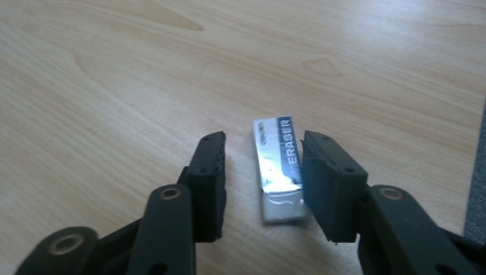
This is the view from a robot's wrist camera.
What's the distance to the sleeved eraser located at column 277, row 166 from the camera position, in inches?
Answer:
3.6 in
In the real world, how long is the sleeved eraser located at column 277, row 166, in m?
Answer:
0.043 m
